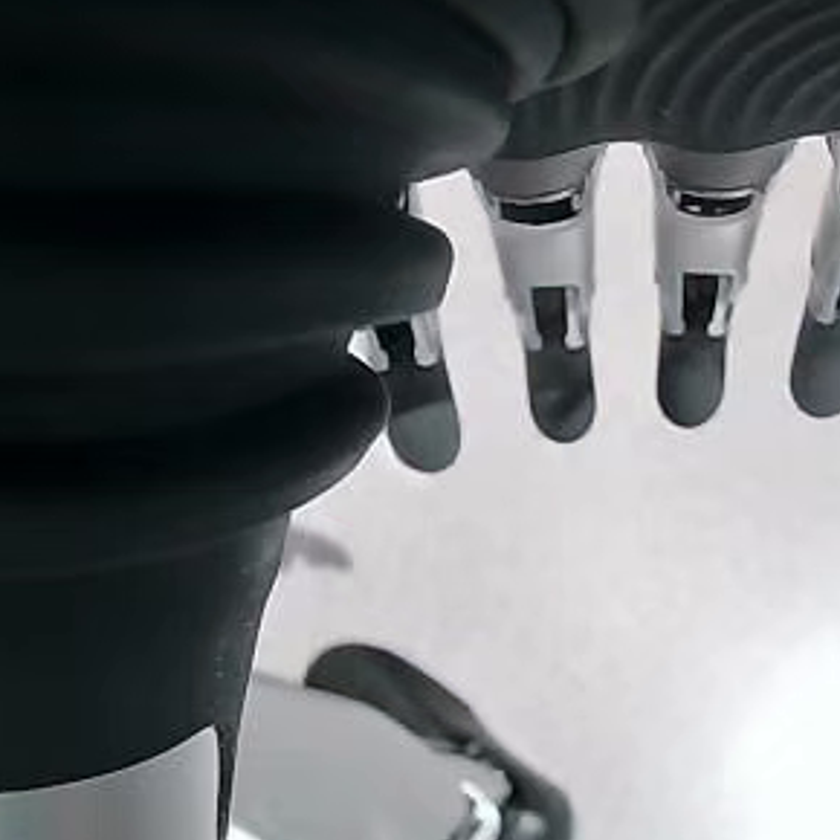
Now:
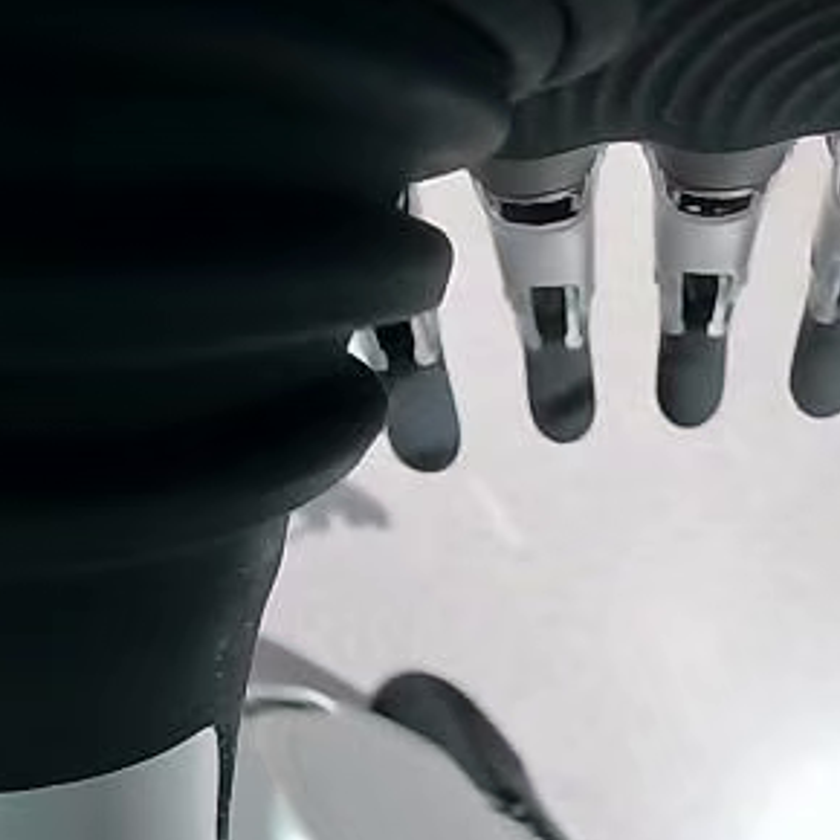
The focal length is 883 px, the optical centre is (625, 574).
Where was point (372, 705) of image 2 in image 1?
[302, 681]
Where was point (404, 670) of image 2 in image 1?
[336, 645]
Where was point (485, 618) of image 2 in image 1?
[404, 576]
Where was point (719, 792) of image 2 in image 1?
[666, 695]
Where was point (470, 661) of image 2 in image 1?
[398, 621]
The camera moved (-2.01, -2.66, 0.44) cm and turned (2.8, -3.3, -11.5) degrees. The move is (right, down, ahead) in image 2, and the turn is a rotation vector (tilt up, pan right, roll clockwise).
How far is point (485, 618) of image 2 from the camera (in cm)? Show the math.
Match in image 1: (404, 576)
Lens distortion: small
Without the rotation = (404, 576) rotated by (-2.8, 3.3, 11.5) degrees = (457, 580)
Disparity in y = 580 - 618 = -38 px
Pixels from centre = 580 - 574 = 6 px
Depth = (focal length * move down - pixels from centre * move ahead) / disparity = (883 * (-2.66) - 6 * 0.44) / (-38) = (-2348.78 - 2.64) / (-38) = -2351.42 / (-38) = 61.9 cm
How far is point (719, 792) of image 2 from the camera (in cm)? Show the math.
Match in image 1: (666, 695)
Lens distortion: small
Without the rotation = (666, 695) rotated by (-2.8, 3.3, 11.5) degrees = (688, 750)
Disparity in y = 750 - 792 = -42 px
Pixels from centre = 750 - 574 = 176 px
Depth = (focal length * move down - pixels from centre * move ahead) / disparity = (883 * (-2.66) - 176 * 0.44) / (-42) = (-2348.78 - 77.44) / (-42) = -2426.22 / (-42) = 57.8 cm
